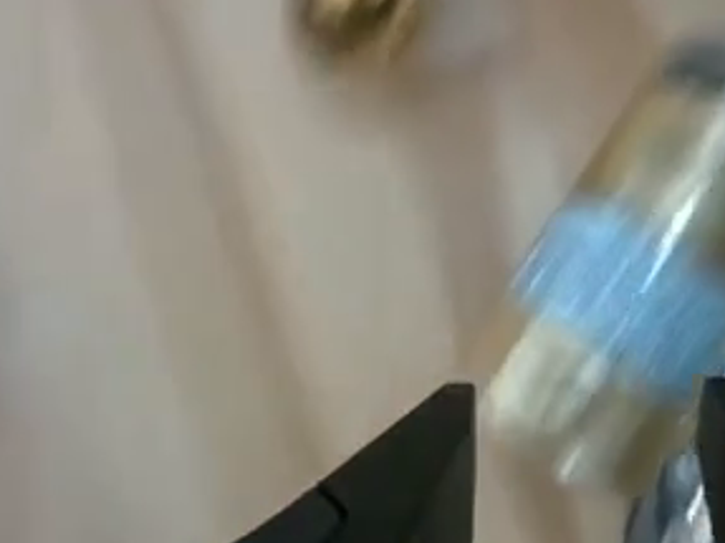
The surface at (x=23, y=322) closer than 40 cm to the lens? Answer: yep
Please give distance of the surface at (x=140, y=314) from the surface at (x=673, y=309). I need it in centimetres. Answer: ~15.7 cm
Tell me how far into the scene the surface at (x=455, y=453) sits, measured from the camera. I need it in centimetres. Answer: ~8.4 cm
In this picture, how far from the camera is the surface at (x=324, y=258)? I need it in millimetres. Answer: ~253 mm
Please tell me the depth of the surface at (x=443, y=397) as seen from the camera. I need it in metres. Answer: ~0.099 m
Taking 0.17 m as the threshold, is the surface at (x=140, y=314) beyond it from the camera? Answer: yep
